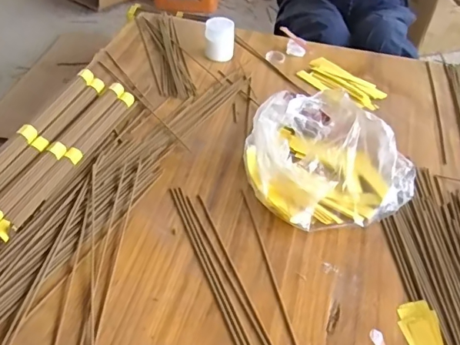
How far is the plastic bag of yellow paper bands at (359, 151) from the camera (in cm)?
64.0
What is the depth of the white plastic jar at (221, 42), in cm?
90.6
